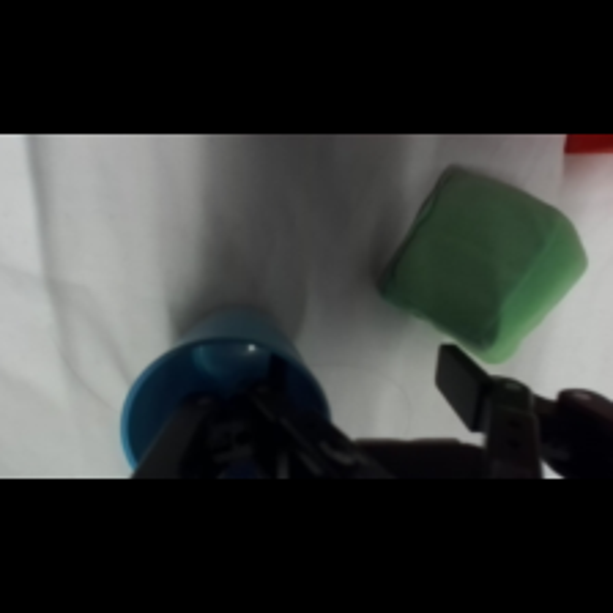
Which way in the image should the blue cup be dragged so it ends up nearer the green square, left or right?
right

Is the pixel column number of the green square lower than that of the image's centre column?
no

